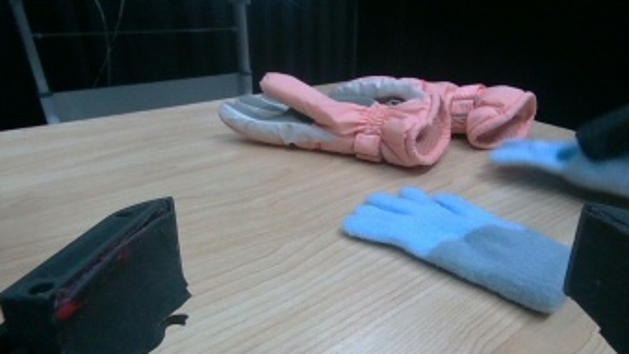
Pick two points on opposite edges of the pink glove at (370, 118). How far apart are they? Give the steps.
Physical size ≈ 20.1 cm
Endpoints: (244, 97), (449, 132)
Size in pixels = √((449 - 244)² + (132 - 97)²) = 208 px
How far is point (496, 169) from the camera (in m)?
0.345
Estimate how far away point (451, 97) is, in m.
0.398
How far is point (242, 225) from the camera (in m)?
0.255
